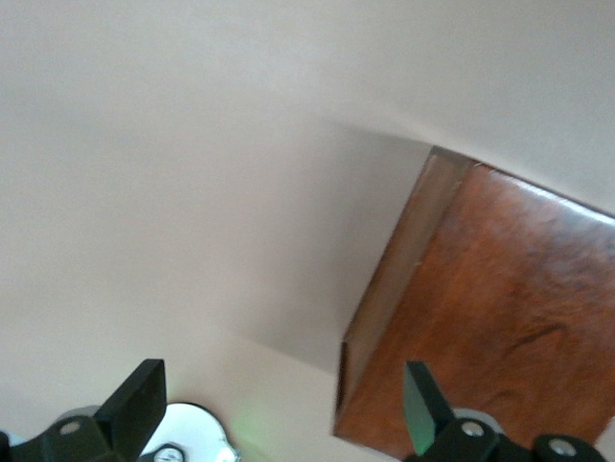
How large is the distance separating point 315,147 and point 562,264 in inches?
13.90

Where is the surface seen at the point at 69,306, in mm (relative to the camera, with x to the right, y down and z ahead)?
(-429, 136, 729)

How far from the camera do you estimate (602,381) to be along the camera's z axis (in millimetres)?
411

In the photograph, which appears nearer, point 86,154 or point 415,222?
point 415,222

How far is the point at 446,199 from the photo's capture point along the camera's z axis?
39.5 centimetres

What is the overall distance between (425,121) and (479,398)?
362mm

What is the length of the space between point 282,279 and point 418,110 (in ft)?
1.079

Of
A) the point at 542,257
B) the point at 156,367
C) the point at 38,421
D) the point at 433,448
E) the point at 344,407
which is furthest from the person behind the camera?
the point at 38,421

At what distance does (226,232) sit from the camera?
0.652 m

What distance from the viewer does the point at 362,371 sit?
448mm

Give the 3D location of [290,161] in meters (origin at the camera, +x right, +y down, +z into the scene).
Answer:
(-0.026, -0.104, 0.610)

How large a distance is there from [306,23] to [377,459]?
0.726 m

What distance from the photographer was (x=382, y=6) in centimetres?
54.0

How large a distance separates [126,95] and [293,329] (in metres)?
0.455

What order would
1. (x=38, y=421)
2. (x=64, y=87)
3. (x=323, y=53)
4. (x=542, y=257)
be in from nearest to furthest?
1. (x=542, y=257)
2. (x=323, y=53)
3. (x=64, y=87)
4. (x=38, y=421)

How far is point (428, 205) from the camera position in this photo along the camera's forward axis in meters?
0.461

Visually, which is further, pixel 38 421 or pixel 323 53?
pixel 38 421

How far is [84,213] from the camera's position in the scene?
67.8 centimetres

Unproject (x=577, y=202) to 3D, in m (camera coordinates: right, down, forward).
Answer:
(0.253, -0.026, 0.374)

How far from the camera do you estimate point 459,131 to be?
566 mm

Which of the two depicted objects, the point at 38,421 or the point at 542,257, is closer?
the point at 542,257

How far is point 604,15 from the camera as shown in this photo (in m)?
0.509

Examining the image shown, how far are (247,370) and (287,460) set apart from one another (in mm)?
197
